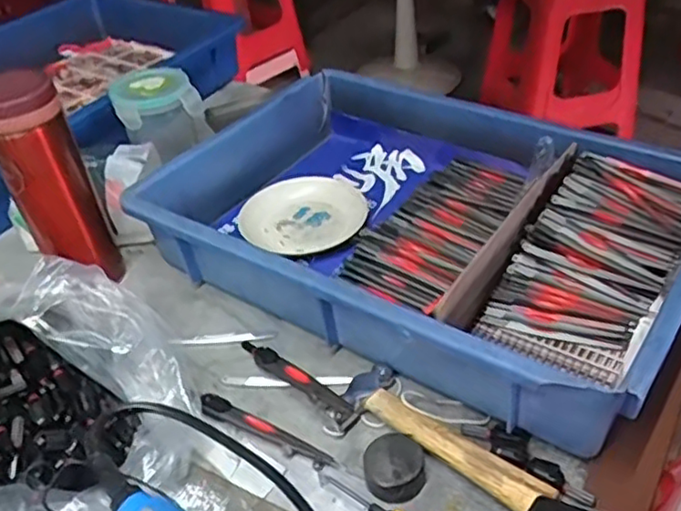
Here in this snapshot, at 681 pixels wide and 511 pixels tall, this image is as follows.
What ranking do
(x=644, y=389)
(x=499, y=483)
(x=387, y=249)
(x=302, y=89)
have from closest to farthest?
(x=644, y=389)
(x=499, y=483)
(x=387, y=249)
(x=302, y=89)

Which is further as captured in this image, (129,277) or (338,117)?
(338,117)

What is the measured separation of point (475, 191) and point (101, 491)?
1.347 ft

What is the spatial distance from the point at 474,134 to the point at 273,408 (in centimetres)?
34.9

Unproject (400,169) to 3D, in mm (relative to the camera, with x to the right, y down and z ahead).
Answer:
(66, -94, 714)

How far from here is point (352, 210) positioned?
2.075 feet

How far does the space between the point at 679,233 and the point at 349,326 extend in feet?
0.91

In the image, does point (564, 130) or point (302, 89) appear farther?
point (302, 89)

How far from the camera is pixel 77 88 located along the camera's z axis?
91.5cm

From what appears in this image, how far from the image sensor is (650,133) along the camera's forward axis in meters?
2.34

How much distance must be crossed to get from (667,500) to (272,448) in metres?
0.64

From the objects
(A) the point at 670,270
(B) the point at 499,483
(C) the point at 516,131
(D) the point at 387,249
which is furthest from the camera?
(C) the point at 516,131

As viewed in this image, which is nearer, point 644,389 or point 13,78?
point 644,389

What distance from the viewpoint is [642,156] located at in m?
0.56

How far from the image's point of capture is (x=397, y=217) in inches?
23.39

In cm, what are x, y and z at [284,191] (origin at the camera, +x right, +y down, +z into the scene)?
(-5.6, -6.5, 67.1)

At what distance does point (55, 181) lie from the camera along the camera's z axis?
1.753ft

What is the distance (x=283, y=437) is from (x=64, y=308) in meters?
0.18

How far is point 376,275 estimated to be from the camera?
543 millimetres

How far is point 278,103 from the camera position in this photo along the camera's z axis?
69.2cm

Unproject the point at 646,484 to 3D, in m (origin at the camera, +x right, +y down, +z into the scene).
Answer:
(0.214, 0.161, 0.450)

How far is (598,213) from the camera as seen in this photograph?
52.4 centimetres

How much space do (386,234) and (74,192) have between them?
0.26 m
